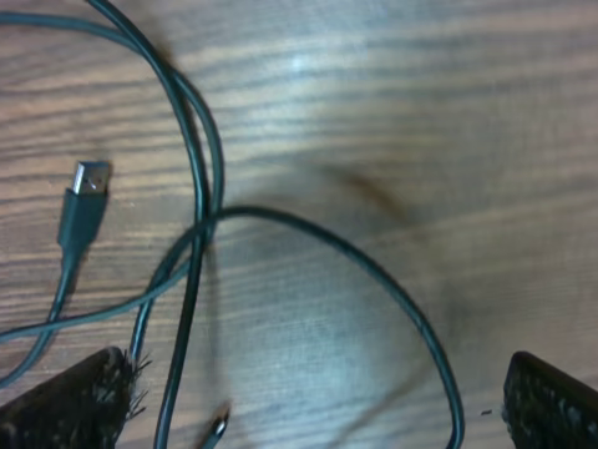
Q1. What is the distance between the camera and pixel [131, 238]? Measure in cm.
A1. Around 18.4 cm

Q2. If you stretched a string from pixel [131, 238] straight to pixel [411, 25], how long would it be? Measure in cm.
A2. Around 14.6 cm

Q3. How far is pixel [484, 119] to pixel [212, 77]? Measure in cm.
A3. Around 10.9 cm

